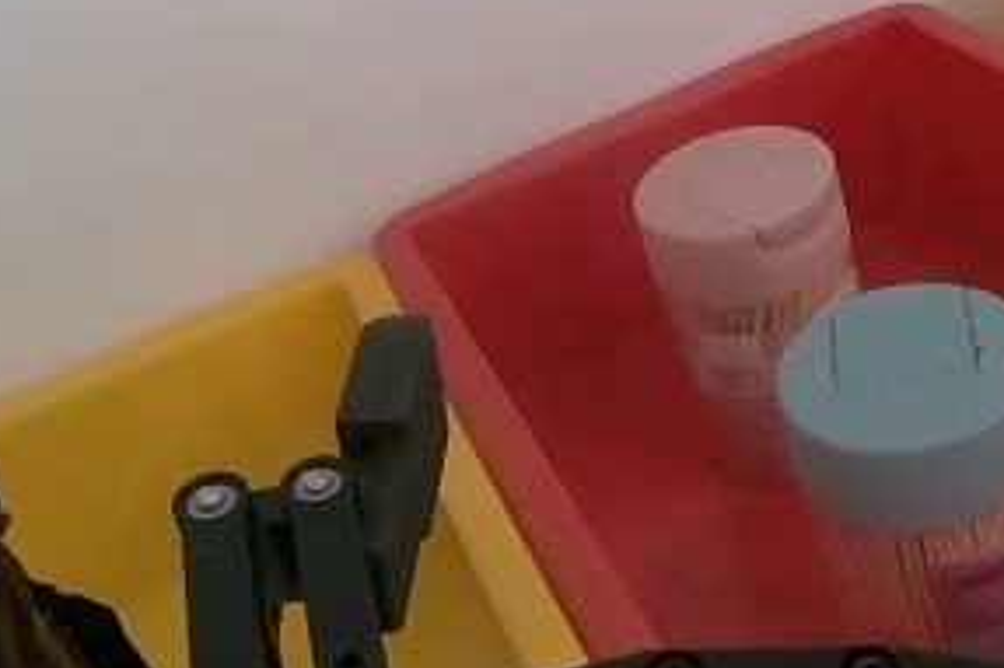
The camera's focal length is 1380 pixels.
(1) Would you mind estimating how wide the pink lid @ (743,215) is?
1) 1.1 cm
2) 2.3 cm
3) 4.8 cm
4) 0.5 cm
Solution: 3
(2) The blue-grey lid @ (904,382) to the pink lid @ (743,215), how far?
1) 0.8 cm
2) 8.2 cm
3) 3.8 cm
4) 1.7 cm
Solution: 2
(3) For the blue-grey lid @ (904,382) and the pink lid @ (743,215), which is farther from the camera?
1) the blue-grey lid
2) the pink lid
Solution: 2
